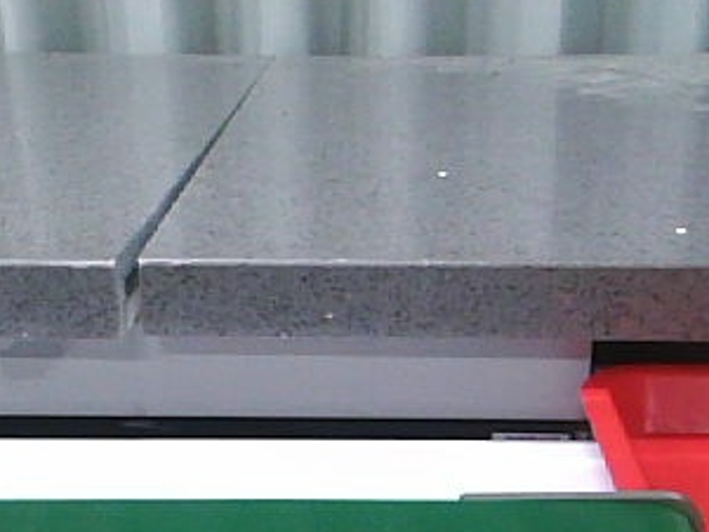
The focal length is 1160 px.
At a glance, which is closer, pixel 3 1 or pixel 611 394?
pixel 611 394

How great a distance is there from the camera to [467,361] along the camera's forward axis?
1.860 ft

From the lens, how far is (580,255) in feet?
1.777

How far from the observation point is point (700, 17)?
42.86 inches

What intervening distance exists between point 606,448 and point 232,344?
0.612ft

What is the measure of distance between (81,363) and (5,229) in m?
0.079

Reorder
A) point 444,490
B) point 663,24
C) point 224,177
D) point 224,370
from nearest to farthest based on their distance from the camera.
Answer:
point 444,490, point 224,370, point 224,177, point 663,24

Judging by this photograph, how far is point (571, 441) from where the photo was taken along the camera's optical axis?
1.882 ft

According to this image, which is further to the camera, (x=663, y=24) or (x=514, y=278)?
(x=663, y=24)

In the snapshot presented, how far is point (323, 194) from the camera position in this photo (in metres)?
0.645

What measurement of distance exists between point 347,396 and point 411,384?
0.032m

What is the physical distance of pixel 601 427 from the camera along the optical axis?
52.1 cm

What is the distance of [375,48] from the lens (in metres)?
1.133

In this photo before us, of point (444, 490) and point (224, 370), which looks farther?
point (224, 370)

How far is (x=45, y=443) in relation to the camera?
1.885ft

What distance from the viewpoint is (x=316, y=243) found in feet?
1.832

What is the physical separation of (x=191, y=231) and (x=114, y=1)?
0.617 metres

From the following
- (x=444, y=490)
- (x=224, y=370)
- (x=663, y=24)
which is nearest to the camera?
(x=444, y=490)

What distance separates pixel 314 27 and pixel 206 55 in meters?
0.116

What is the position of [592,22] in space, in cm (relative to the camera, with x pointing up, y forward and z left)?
(23.2, 112.5, -22.7)

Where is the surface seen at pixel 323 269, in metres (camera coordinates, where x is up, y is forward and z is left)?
(-0.002, 0.532, 0.014)

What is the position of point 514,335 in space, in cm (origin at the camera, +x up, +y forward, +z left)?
(-3.3, 54.1, -7.5)

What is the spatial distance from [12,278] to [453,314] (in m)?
0.204
